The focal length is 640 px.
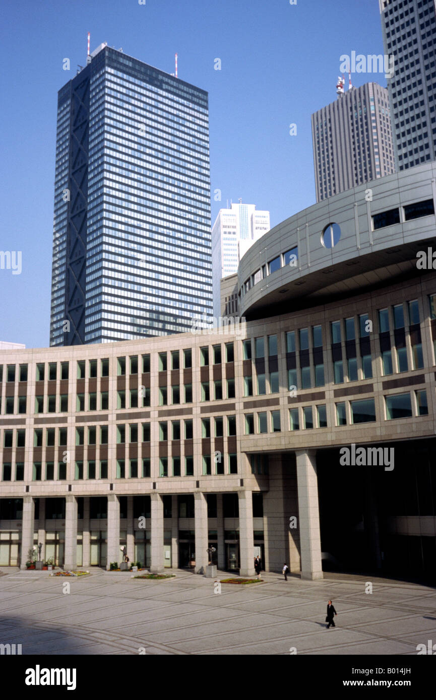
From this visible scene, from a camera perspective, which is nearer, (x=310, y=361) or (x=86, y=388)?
(x=310, y=361)

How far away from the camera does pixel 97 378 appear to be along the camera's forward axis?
69.1 meters

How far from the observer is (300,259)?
157ft

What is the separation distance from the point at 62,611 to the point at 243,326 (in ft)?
95.4

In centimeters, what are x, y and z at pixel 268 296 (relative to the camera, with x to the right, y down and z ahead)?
(424, -447, 5391)

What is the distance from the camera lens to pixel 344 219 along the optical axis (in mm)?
44219

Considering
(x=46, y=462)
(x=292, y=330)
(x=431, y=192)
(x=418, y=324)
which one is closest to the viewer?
(x=431, y=192)

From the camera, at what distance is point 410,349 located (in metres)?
47.2

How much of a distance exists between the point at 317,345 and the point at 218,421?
13.2m

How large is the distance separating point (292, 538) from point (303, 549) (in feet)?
21.7

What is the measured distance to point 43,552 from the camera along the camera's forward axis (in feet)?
236

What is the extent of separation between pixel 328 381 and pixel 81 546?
3544 centimetres

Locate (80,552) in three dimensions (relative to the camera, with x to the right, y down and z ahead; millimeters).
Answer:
(-15195, 22403, 70812)

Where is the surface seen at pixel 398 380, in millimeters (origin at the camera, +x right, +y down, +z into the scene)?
(13474, 2271, 47750)

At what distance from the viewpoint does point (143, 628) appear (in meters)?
38.6

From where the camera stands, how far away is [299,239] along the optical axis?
157 feet

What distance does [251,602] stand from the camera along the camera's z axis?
1775 inches

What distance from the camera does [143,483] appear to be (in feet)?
213

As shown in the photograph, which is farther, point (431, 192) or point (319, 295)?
point (319, 295)

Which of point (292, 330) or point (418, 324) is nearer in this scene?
point (418, 324)

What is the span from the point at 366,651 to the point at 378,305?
27.2m

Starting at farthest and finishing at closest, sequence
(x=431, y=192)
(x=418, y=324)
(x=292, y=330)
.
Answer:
(x=292, y=330) → (x=418, y=324) → (x=431, y=192)

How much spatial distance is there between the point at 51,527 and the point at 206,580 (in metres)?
24.3
